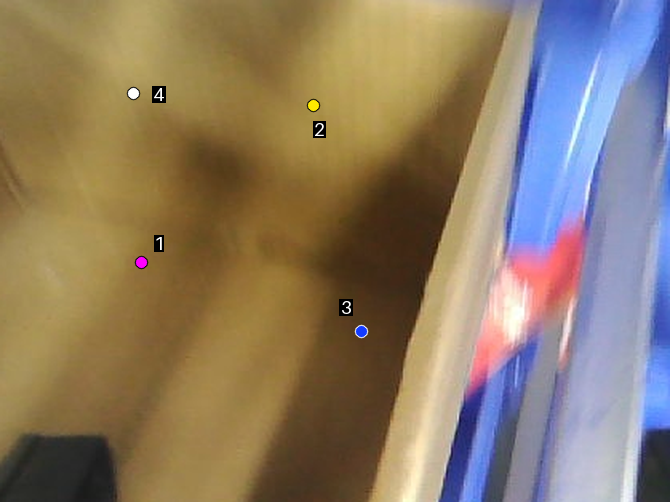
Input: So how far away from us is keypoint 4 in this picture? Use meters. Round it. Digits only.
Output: 0.39
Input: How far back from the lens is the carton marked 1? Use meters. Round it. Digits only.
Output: 0.46
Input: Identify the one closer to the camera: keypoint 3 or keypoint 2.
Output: keypoint 2
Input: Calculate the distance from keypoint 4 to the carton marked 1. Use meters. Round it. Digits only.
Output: 0.10
